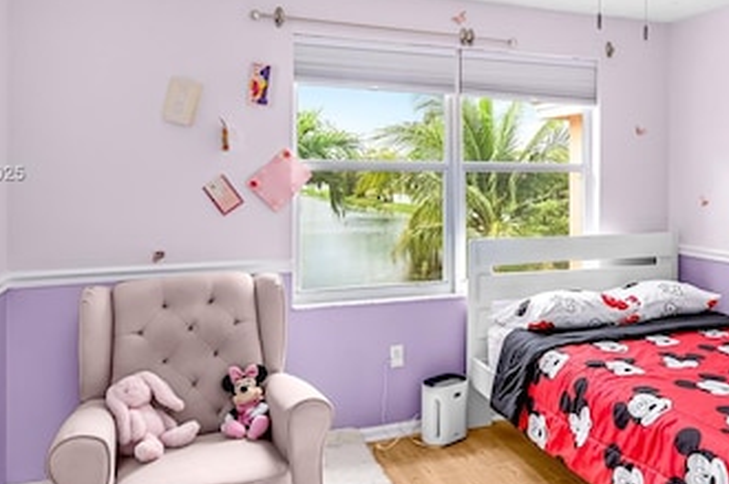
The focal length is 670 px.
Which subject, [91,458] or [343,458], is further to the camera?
[343,458]

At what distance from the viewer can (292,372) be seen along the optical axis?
3.67 metres

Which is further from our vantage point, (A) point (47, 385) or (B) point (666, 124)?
(B) point (666, 124)

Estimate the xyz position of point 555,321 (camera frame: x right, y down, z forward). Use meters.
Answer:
(1.01, 0.41, 3.44)

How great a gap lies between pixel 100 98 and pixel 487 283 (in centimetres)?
221

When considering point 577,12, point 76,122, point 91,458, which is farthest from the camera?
point 577,12

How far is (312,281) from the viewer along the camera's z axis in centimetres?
380

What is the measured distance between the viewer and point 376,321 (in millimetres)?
3786

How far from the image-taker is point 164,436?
2.69 m

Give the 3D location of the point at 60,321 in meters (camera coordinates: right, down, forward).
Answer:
(-1.39, 0.35, 3.37)

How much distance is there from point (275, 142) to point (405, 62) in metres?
0.88

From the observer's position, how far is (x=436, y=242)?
13.1 feet

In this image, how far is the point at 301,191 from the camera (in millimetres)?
3692

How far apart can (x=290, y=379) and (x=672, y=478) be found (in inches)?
58.2

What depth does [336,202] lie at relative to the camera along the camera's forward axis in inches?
151

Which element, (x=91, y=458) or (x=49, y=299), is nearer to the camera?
(x=91, y=458)

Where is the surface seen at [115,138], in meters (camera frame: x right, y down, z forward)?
(-1.17, -0.51, 3.35)

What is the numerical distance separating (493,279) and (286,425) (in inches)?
66.1

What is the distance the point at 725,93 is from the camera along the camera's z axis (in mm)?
3775

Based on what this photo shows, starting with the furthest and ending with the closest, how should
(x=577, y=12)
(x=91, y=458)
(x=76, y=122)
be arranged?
1. (x=577, y=12)
2. (x=76, y=122)
3. (x=91, y=458)

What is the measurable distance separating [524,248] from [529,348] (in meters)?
0.74

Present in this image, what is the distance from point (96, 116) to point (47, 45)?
14.9 inches

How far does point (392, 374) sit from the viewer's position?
3.83 meters
